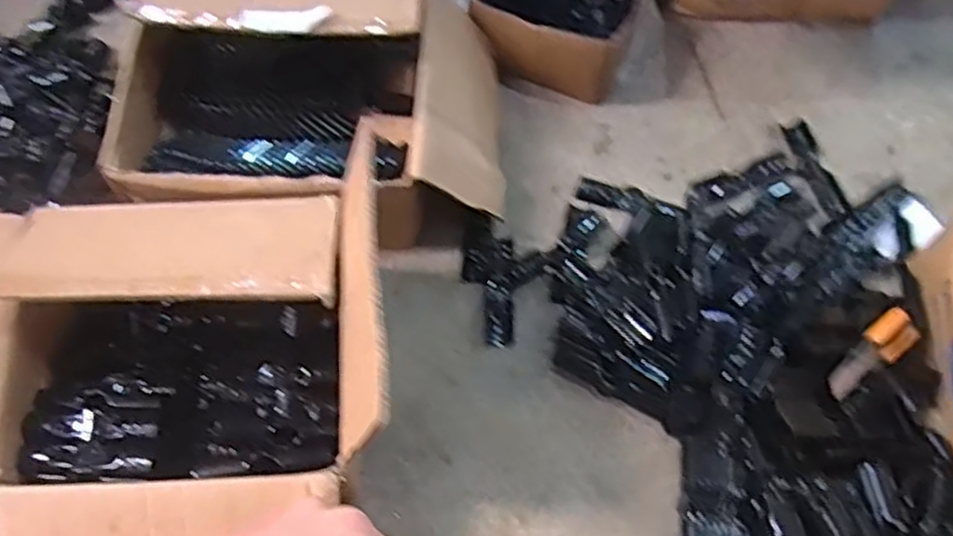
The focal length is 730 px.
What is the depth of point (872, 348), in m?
0.732
